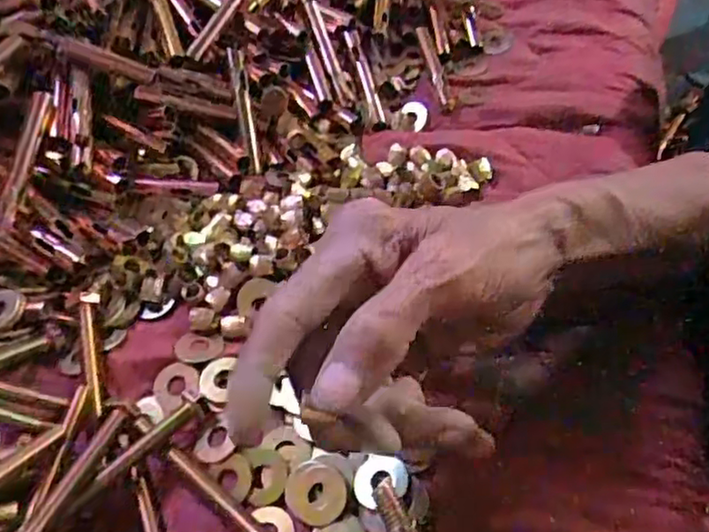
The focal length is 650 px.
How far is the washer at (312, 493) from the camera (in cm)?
28.6
